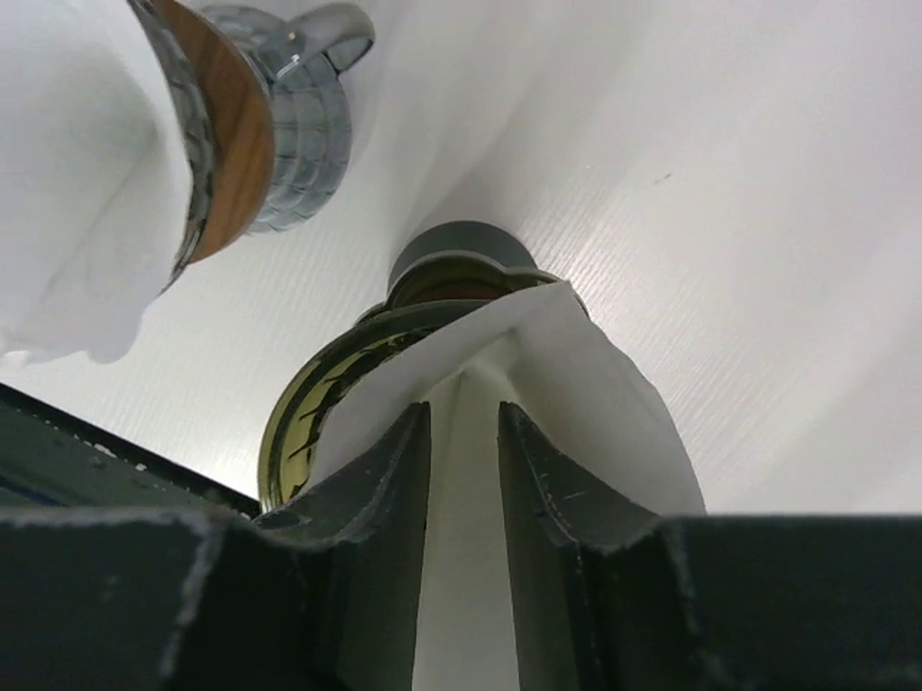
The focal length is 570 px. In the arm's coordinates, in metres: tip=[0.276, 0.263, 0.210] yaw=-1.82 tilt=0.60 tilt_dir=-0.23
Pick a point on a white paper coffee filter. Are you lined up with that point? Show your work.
White paper coffee filter: pixel (612, 418)
Going straight down, the gripper lands at: (463, 405)
Error right in the picture ≈ 0.037 m
Error up in the picture ≈ 0.003 m
Picture right, in the arm's axes = (cos(yaw), sin(yaw)) = (cos(-1.82), sin(-1.82)) = (-0.247, -0.969)
Picture up, in the arm's axes = (-sin(yaw), cos(yaw)) = (0.969, -0.247)
Move = error right · picture right + error up · picture up = 0.037 · (-0.247, -0.969) + 0.003 · (0.969, -0.247) = (-0.006, -0.037) m
Goal = tip + move = (0.276, 0.263) + (-0.006, -0.037) = (0.270, 0.226) m
Length of the move = √((-0.006)² + (-0.037)²) = 0.037 m
Lined up (within 0.02 m)? 0.037 ≥ 0.02, so no
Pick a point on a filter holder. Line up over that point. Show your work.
Filter holder: pixel (267, 121)
Going straight down, the gripper lands at: (463, 405)
Error right in the picture ≈ -0.074 m
Error up in the picture ≈ 0.081 m
Picture right, in the arm's axes = (cos(yaw), sin(yaw)) = (cos(-1.82), sin(-1.82)) = (-0.247, -0.969)
Picture up, in the arm's axes = (-sin(yaw), cos(yaw)) = (0.969, -0.247)
Move = error right · picture right + error up · picture up = -0.074 · (-0.247, -0.969) + 0.081 · (0.969, -0.247) = (0.097, 0.052) m
Goal = tip + move = (0.276, 0.263) + (0.097, 0.052) = (0.373, 0.315) m
Length of the move = √(0.097² + 0.052²) = 0.110 m
Already lined up (within 0.02 m)? 0.110 ≥ 0.02, so no
